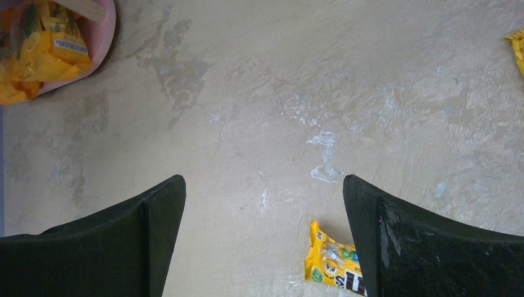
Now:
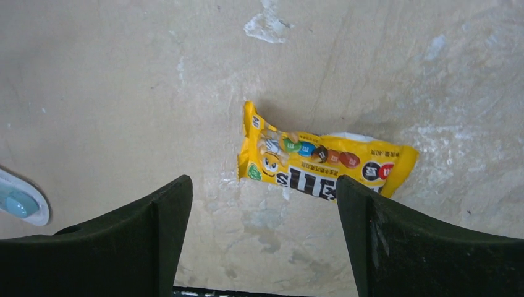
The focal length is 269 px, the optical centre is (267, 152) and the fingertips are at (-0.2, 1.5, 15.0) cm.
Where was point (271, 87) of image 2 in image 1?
[329, 211]
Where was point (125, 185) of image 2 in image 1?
[205, 284]
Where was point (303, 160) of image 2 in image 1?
[355, 265]
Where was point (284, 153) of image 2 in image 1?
[341, 260]
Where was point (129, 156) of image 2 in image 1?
[214, 259]
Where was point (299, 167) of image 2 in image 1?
[353, 271]
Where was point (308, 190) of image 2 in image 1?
[360, 291]
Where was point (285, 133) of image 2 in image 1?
[342, 245]
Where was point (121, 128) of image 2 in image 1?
[212, 236]
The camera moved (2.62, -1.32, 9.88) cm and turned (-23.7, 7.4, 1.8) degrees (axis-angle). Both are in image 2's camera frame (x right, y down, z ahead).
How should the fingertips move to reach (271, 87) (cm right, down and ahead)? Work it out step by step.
Same point in image 1: (329, 211)
Lens distortion: small
With the camera's turn undone = (329, 211) rotated by (23.7, -7.4, -1.8) degrees = (293, 97)
Parallax in x = 293 - 271 = 22 px
Pixels from centre = 293 - 267 = 26 px
Depth = (focal length * move right - pixels from centre * move ahead) / parallax = (269 * 2.62 - 26 * 9.88) / 22 = (704.78 - 256.88) / 22 = 447.9 / 22 = 20.4 cm
Right of the camera = (x - centre x) * depth / focal length = (271 - 267) * 20.4 / 269 = 0.3 cm
Down from the camera = (y - centre y) * depth / focal length = (87 - 152) * 20.4 / 269 = -4.9 cm
From the fingertips = (right, down, depth) - fingertips = (0.3, -4.9, 20.4) - (-0.2, 1.5, 15.0) = (0.5, -6.4, 5.4) cm
Between the fingers? no
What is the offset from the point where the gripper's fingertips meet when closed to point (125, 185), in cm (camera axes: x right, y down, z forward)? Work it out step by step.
Same point in image 1: (205, 284)
Lens distortion: small
With the camera's turn undone = (205, 284) rotated by (23.7, -7.4, -1.8) degrees = (178, 168)
Parallax in x = 178 - 125 = 53 px
Pixels from centre = 178 - 267 = -89 px
Depth = (focal length * move right - pixels from centre * move ahead) / parallax = (269 * 2.62 - (-89) * 9.88) / 53 = (704.78 - (-879.32)) / 53 = 1584.1 / 53 = 29.9 cm
Right of the camera: about -16.0 cm
Down from the camera: about 3.7 cm
From the fingertips = (right, down, depth) - fingertips = (-16.0, 3.7, 29.9) - (-0.2, 1.5, 15.0) = (-15.8, 2.2, 14.9) cm
Between the fingers? no
